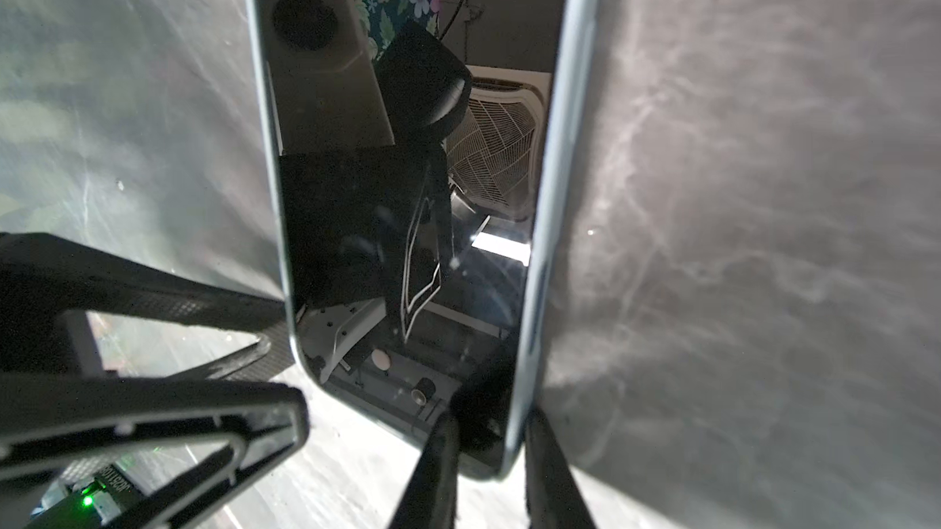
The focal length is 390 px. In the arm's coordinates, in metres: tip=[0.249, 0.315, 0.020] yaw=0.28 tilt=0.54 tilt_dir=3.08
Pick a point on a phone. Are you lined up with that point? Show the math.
Phone: at (418, 113)
Going straight down, the gripper lands at: (486, 422)
Error right in the picture ≈ -0.016 m
Error up in the picture ≈ 0.070 m
Picture right, in the arm's axes = (cos(yaw), sin(yaw)) = (cos(0.28), sin(0.28)) = (0.961, 0.276)
Picture up, in the arm's axes = (-sin(yaw), cos(yaw)) = (-0.276, 0.961)
Move = error right × picture right + error up × picture up = -0.016 × (0.961, 0.276) + 0.070 × (-0.276, 0.961) = (-0.035, 0.063) m
New position = tip + move = (0.249, 0.315) + (-0.035, 0.063) = (0.214, 0.378) m
Distance to move = √((-0.035)² + 0.063²) = 0.072 m
Lined up (within 0.02 m)? 0.072 ≥ 0.02, so no
